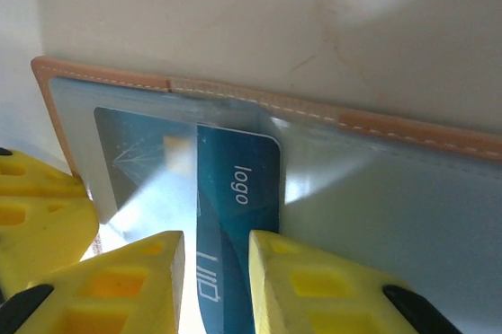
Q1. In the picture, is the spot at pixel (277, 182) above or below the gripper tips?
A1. Above

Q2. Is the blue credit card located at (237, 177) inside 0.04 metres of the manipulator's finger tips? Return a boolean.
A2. True

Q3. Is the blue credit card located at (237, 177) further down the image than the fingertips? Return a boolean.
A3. False

